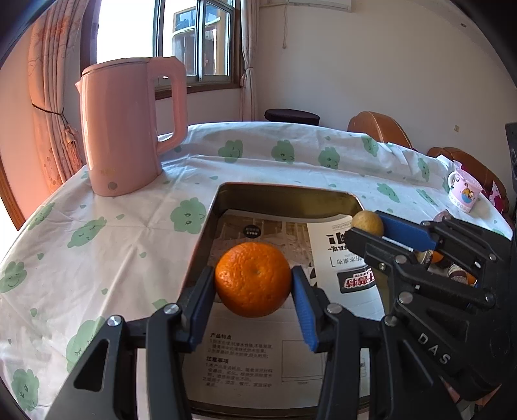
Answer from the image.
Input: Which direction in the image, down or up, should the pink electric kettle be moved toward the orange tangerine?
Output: down
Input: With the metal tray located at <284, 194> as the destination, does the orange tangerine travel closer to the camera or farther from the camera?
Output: farther
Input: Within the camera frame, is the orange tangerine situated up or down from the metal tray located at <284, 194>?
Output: down
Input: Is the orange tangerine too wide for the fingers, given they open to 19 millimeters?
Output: yes
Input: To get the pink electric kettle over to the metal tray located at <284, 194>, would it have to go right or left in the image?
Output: right
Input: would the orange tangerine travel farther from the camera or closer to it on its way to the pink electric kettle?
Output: farther
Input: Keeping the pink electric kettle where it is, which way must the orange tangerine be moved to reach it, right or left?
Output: left
